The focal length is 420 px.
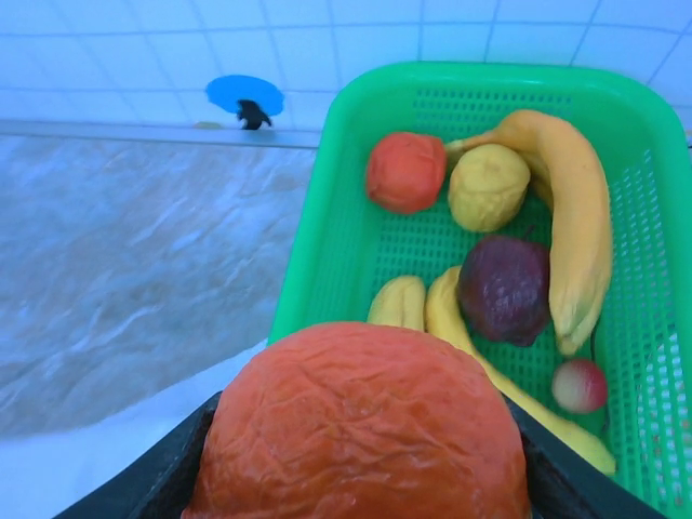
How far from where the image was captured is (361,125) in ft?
1.204

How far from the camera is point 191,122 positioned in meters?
0.521

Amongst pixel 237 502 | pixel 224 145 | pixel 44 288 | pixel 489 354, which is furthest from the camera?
pixel 224 145

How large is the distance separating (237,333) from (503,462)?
1.097 feet

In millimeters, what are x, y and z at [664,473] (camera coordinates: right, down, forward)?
(183, 124, 243)

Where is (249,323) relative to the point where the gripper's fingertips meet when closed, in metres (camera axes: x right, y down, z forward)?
(-0.093, 0.023, 0.287)

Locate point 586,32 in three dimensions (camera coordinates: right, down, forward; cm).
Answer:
(19.6, -18.8, 34.6)

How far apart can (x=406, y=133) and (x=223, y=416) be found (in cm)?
32.3

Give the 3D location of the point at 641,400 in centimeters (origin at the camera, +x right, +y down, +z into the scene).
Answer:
(19.1, 9.2, 27.4)

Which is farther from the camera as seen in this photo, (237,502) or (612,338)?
(612,338)

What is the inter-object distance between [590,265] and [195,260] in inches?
13.43

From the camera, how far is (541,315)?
291 mm

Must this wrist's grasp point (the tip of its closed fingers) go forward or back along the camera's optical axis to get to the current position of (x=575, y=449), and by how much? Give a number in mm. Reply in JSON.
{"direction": "forward", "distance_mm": 184}

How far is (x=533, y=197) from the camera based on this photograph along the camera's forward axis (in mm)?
391

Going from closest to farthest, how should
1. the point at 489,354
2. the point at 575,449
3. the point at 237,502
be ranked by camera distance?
the point at 237,502 → the point at 575,449 → the point at 489,354

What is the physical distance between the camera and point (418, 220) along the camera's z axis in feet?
1.309

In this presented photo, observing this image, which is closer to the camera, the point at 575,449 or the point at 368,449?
the point at 368,449

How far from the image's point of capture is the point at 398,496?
6.4cm

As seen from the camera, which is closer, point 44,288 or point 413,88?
point 413,88

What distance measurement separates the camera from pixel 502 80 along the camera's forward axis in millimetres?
349

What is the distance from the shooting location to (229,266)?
16.12 inches

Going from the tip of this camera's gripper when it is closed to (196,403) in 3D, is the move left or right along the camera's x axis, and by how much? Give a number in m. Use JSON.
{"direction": "left", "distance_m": 0.132}

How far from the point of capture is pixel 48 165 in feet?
1.634

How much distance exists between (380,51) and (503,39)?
4.28 inches

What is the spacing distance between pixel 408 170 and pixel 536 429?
0.297 meters

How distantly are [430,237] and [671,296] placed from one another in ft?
0.609

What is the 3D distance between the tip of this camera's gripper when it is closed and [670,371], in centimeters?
25.0
